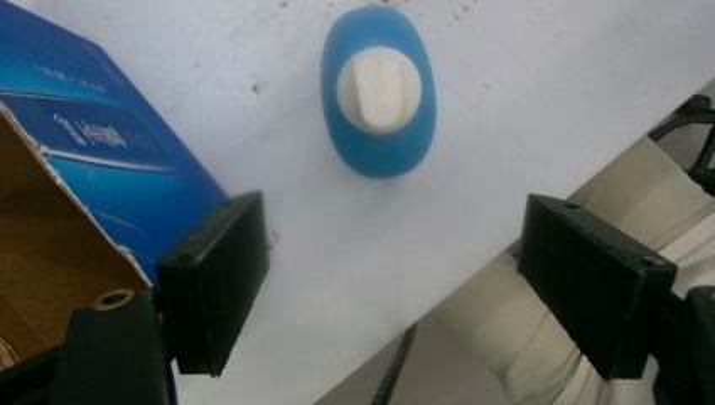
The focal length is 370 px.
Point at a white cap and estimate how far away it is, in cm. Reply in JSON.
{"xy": [378, 80], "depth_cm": 13.3}
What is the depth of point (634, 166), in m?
0.44
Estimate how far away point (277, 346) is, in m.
0.35
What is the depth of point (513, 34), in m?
0.31
